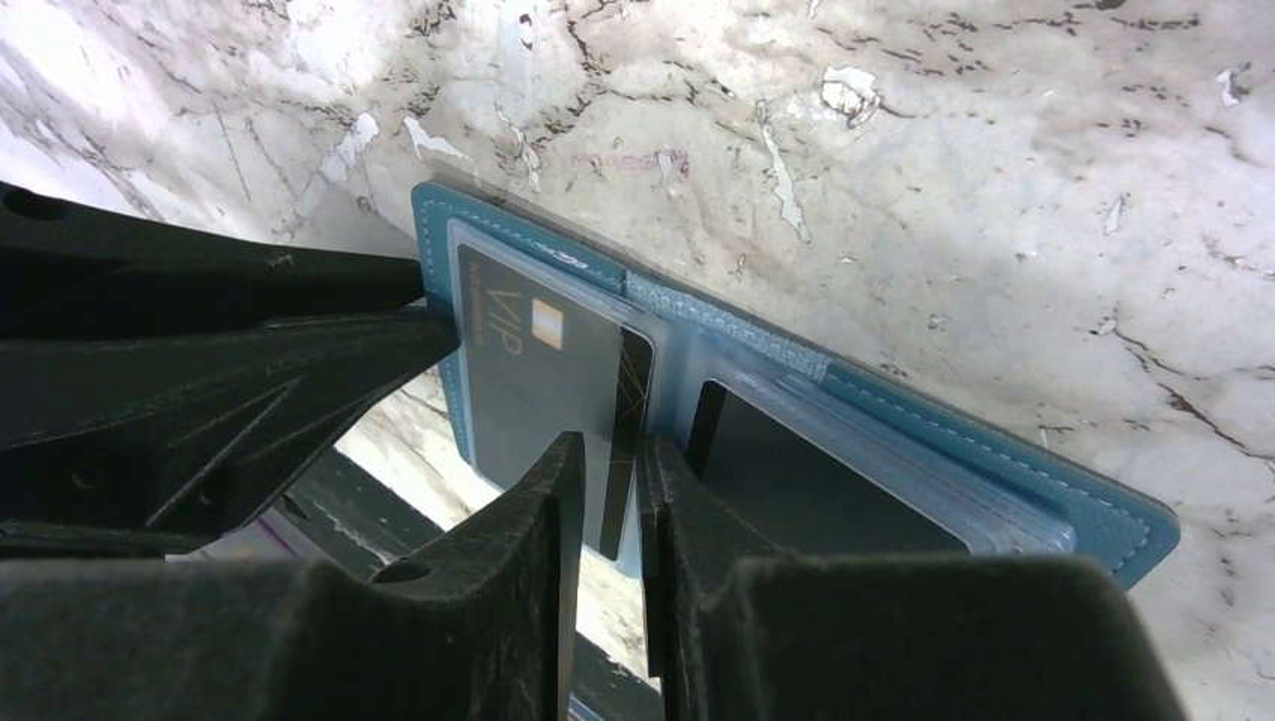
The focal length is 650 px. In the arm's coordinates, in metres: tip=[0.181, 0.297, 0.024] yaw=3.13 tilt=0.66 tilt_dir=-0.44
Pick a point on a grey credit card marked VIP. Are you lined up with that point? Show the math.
Grey credit card marked VIP: at (525, 392)
Spot straight below the gripper: (625, 432)
Gap right in the image ≈ -0.033 m
Gap up in the image ≈ -0.003 m
Image right, in the arm's axes = (cos(yaw), sin(yaw)) = (cos(3.13), sin(3.13)) = (-1.000, 0.012)
Image up, in the arm's axes = (-sin(yaw), cos(yaw)) = (-0.012, -1.000)
Move = gap right * image right + gap up * image up = -0.033 * (-1.000, 0.012) + (-0.003) * (-0.012, -1.000) = (0.033, 0.003) m
New position = tip + move = (0.181, 0.297) + (0.033, 0.003) = (0.214, 0.300) m
Length of the move = sqrt(0.033^2 + 0.003^2) = 0.033 m
Lined up (within 0.02 m)? 0.033 >= 0.02, so no
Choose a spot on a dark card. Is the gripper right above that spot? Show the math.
Dark card: at (812, 481)
Spot straight below the gripper: (625, 432)
Gap right in the image ≈ 0.045 m
Gap up in the image ≈ 0.011 m, after correcting for the viewing angle (in raw pixels, the point is below the landing spot)
Image right, in the arm's axes = (cos(yaw), sin(yaw)) = (cos(3.13), sin(3.13)) = (-1.000, 0.012)
Image up, in the arm's axes = (-sin(yaw), cos(yaw)) = (-0.012, -1.000)
Move = gap right * image right + gap up * image up = 0.045 * (-1.000, 0.012) + 0.011 * (-0.012, -1.000) = (-0.045, -0.010) m
New position = tip + move = (0.181, 0.297) + (-0.045, -0.010) = (0.136, 0.287) m
Length of the move = sqrt((-0.045)^2 + (-0.010)^2) = 0.046 m
Lined up (within 0.02 m)? 0.046 >= 0.02, so no
